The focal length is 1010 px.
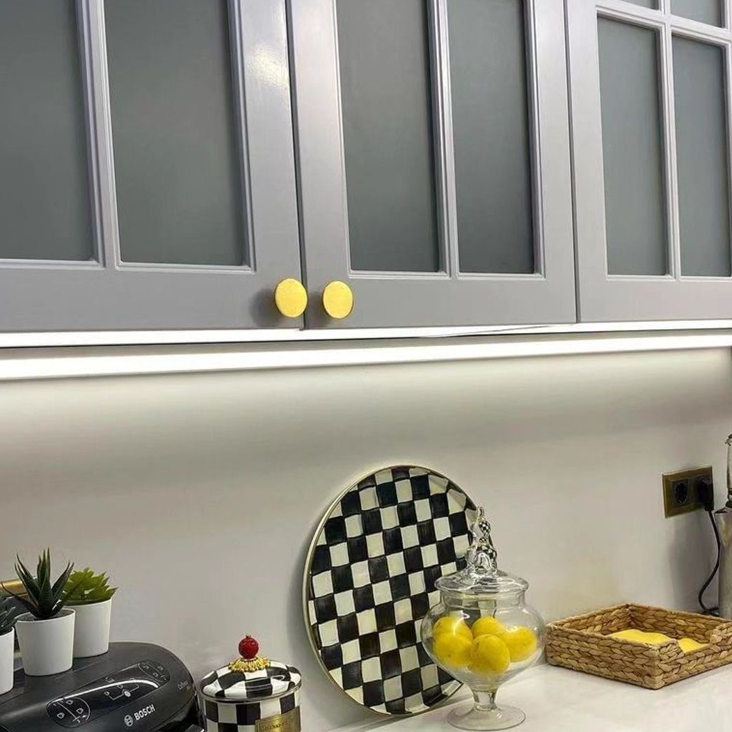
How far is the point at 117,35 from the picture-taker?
1.02 meters

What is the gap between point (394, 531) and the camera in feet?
5.22

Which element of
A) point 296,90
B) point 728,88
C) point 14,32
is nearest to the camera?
point 14,32

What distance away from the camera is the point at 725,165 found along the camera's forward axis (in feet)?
5.30

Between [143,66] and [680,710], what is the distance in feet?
3.80

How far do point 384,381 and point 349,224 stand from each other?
0.47 meters

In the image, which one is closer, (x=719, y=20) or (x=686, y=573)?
(x=719, y=20)

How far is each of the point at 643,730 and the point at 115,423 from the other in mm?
857

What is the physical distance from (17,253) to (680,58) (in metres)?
1.09

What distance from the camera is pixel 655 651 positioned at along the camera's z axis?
1570 mm

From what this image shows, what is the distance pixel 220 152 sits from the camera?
1082 mm

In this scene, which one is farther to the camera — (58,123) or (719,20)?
(719,20)

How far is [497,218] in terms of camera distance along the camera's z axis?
4.34ft

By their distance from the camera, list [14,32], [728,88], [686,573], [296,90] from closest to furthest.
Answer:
[14,32] → [296,90] → [728,88] → [686,573]

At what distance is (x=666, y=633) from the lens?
1801mm

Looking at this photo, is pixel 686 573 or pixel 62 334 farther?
pixel 686 573

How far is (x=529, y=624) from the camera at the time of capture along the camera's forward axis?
147cm

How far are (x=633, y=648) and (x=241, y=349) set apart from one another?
0.80m

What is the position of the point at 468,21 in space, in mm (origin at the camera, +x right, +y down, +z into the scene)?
(132, -439, 1315)

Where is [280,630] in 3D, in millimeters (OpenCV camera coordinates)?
(-125, 388, 1466)

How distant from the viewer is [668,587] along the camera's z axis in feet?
6.57

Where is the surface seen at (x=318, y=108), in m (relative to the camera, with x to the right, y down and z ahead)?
(-0.05, -0.29, 1.15)

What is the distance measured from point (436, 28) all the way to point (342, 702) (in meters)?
0.97
